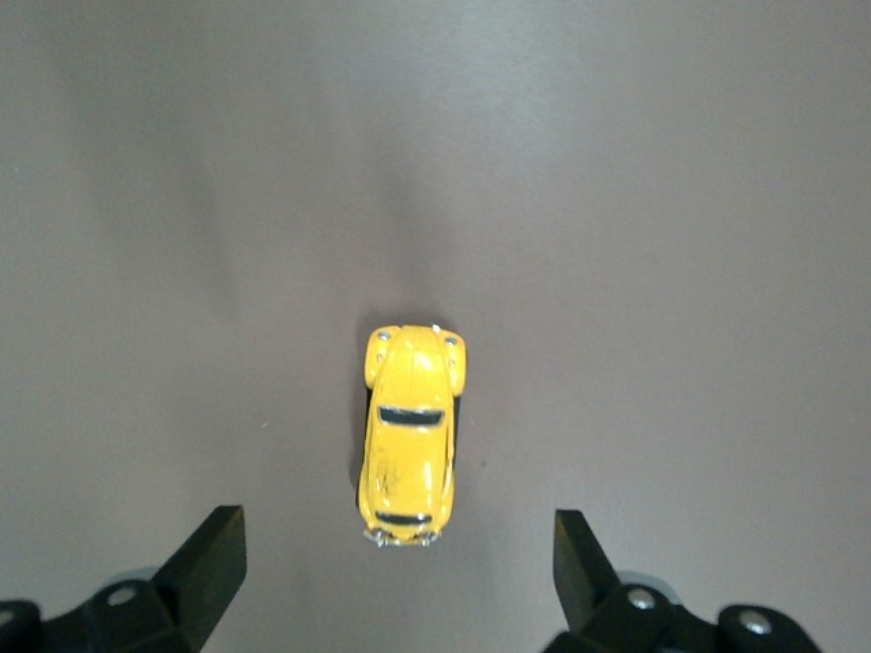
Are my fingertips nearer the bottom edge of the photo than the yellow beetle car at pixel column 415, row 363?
Yes.
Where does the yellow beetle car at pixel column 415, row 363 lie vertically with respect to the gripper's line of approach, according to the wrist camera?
Nudge it 0.04 m up.
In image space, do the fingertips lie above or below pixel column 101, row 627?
In the camera image, the fingertips are above pixel column 101, row 627.
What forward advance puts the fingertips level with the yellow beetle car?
0.08 m.
